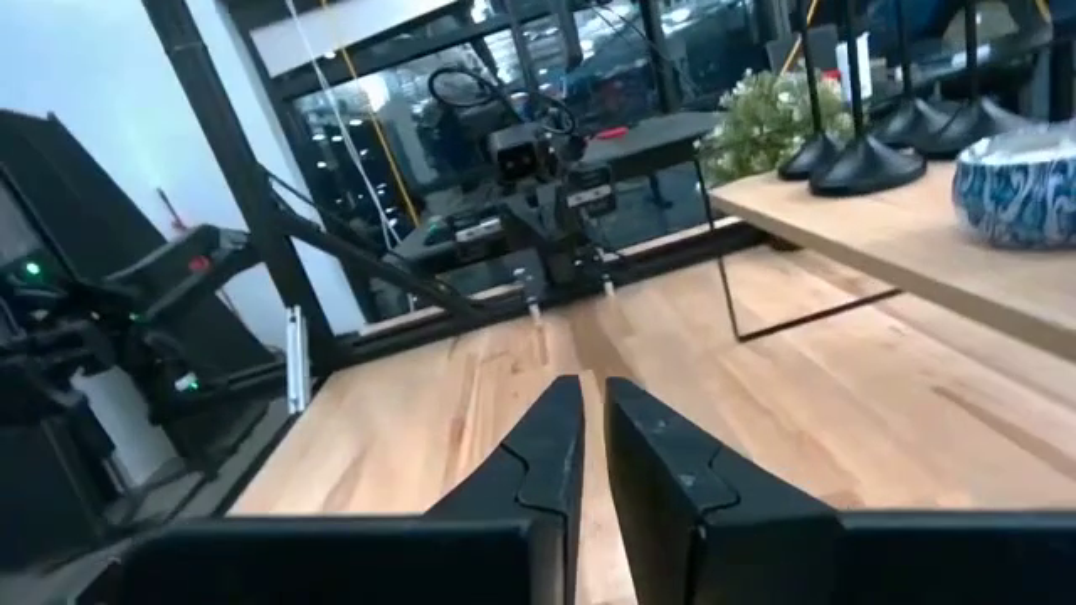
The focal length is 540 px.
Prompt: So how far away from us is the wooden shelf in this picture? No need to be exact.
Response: around 0.25 m

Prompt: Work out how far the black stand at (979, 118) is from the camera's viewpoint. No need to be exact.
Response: around 0.35 m

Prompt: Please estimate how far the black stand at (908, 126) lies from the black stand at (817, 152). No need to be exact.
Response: around 0.08 m

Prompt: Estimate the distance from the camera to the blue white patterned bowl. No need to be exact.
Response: around 0.20 m

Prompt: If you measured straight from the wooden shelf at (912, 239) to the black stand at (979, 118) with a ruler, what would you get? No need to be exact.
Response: around 0.18 m

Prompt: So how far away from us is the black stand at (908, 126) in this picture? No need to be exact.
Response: around 0.42 m

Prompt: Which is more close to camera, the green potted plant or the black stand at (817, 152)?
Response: the black stand

